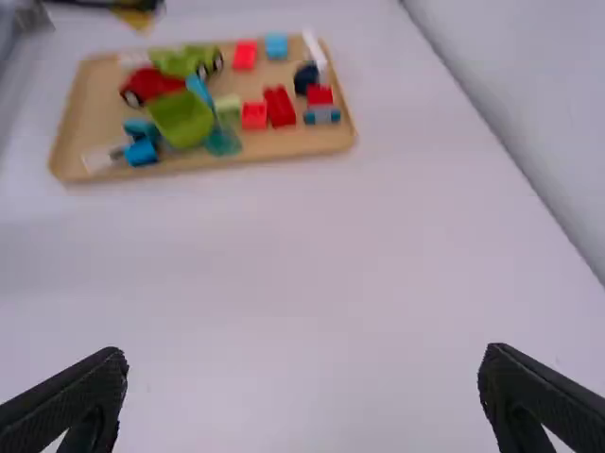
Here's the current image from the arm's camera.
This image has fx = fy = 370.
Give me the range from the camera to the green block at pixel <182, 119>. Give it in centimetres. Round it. Approx. 47 centimetres
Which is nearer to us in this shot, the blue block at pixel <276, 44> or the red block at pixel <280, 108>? The red block
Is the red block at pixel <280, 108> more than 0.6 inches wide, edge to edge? Yes
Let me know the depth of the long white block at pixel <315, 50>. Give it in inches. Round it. Approx. 21 inches
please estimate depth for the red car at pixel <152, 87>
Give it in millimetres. Approx. 500 millimetres
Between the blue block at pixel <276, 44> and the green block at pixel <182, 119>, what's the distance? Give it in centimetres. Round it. Approx. 21 centimetres
